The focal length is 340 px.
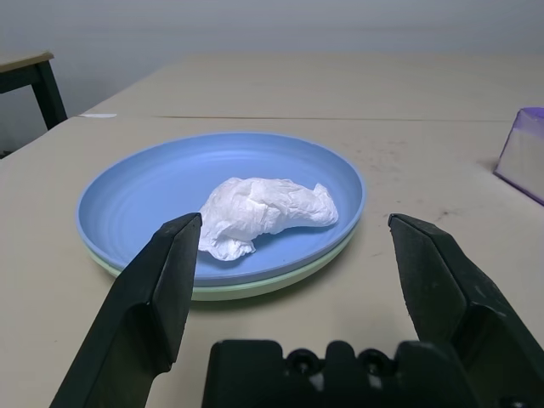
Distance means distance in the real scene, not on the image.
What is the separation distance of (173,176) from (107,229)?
0.292ft

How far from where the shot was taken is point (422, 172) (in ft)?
1.053

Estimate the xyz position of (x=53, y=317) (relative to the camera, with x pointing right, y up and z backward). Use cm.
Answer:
(-11.9, -6.3, -17.7)

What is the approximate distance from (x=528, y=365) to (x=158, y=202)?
23.8cm

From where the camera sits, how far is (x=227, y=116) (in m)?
0.476

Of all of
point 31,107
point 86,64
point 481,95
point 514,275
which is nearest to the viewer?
point 514,275

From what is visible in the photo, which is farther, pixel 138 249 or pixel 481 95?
pixel 481 95

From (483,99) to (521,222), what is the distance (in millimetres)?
363

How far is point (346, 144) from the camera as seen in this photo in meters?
0.384

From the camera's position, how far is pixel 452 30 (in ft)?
3.787

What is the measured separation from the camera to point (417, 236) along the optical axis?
0.102 meters

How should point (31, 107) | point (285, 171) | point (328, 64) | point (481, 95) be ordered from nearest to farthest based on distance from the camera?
point (285, 171)
point (481, 95)
point (328, 64)
point (31, 107)

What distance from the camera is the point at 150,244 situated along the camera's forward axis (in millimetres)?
96

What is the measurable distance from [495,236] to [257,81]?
0.541 metres

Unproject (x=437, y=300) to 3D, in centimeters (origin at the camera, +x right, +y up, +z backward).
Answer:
(4.4, -2.7, -8.9)

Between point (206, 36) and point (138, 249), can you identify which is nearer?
point (138, 249)

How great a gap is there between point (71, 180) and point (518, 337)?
0.346 metres

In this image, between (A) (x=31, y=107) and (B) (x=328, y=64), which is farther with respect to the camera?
(A) (x=31, y=107)

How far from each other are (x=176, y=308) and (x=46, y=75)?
1244 mm

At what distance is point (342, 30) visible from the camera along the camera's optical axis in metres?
1.190

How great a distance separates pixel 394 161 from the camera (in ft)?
1.122

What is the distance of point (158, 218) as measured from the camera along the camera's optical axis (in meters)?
0.240

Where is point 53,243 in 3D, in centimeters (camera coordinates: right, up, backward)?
(-15.5, -3.0, -23.1)
